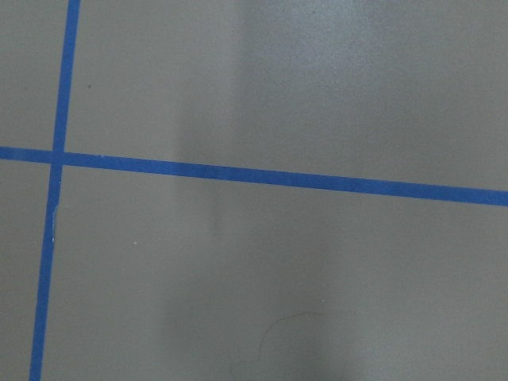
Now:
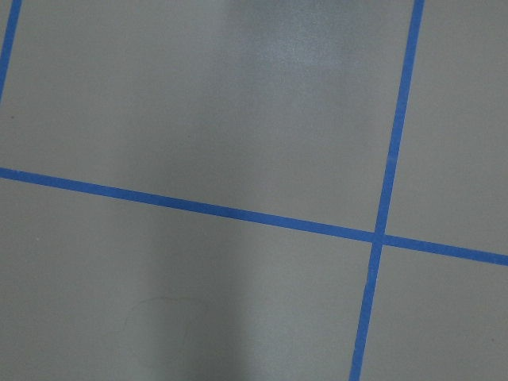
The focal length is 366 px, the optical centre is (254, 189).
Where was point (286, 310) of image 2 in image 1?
[486, 322]
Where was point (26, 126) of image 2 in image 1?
[108, 97]
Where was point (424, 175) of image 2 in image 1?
out of view
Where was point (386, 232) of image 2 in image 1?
out of view
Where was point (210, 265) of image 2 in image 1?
[370, 264]
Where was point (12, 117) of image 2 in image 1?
[89, 88]
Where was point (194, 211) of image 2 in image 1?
[341, 191]
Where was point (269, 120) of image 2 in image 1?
[440, 52]
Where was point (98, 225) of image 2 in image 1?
[211, 219]
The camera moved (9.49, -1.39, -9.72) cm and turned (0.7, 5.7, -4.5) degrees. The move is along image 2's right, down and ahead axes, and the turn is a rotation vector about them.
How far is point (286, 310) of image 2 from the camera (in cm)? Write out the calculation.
Same point in image 1: (486, 322)
Lens distortion: small
Without the rotation = (486, 322) rotated by (-0.7, -5.7, 4.5) degrees = (428, 335)
Parallax in x = 428 - 286 = 142 px
Pixels from centre = 428 - 254 = 174 px
Depth = (focal length * move right - pixels from centre * move ahead) / parallax = (366 * 9.49 - 174 * (-9.72)) / 142 = (3473.34 - (-1691.28)) / 142 = 5164.62 / 142 = 36.4 cm
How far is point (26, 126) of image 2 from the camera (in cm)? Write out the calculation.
Same point in image 1: (108, 97)
Lens distortion: small
Without the rotation = (108, 97) rotated by (-0.7, -5.7, 4.5) degrees = (73, 85)
Parallax in x = 73 - 26 = 47 px
Pixels from centre = 73 - 254 = -181 px
Depth = (focal length * move right - pixels from centre * move ahead) / parallax = (366 * 9.49 - (-181) * (-9.72)) / 47 = (3473.34 - 1759.32) / 47 = 1714.02 / 47 = 36.5 cm
